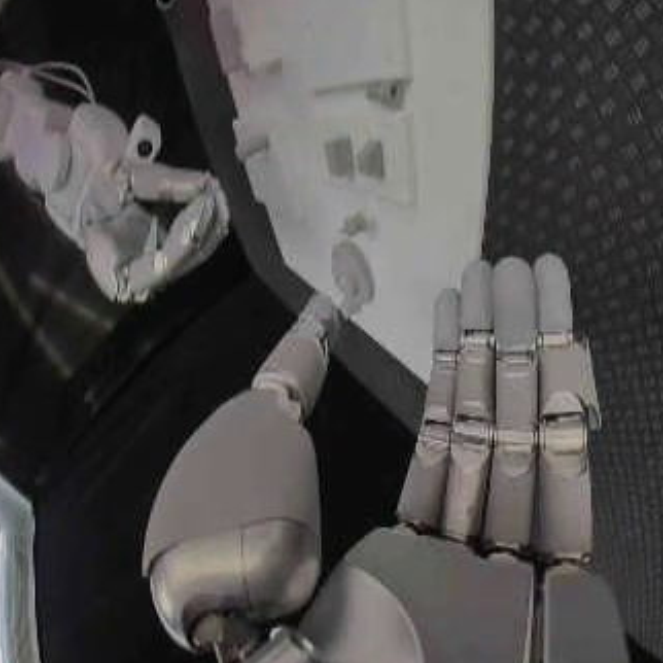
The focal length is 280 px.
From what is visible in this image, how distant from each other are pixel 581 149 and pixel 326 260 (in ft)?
0.977

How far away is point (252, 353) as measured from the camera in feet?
4.481

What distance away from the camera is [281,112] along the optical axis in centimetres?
26.5

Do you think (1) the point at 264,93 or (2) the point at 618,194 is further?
(1) the point at 264,93

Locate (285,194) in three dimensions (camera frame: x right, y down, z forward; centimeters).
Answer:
(-6.0, -13.6, 33.9)

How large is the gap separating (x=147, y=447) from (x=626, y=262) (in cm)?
157.6

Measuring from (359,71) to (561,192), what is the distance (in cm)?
13.5

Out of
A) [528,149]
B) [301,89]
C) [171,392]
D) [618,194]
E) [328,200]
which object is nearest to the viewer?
[618,194]

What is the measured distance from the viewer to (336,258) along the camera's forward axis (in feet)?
0.951

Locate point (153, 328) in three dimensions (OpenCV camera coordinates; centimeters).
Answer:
(-109.4, -3.8, 155.7)

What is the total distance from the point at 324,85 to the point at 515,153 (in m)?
0.147

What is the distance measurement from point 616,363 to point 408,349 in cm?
20.1

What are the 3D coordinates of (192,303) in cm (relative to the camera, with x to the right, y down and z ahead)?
(-87.0, -15.1, 166.4)

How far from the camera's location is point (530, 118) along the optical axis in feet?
0.318

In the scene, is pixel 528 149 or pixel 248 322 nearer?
pixel 528 149

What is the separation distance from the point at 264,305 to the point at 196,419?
621 millimetres

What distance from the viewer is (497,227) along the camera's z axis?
0.141m

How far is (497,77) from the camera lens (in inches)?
3.96

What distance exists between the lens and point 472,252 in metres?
0.162

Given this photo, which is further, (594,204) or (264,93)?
(264,93)

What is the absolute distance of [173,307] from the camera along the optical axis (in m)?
1.597

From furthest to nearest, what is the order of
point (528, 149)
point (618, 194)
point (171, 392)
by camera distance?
point (171, 392) → point (528, 149) → point (618, 194)

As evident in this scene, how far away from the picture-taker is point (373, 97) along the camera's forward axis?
0.164m
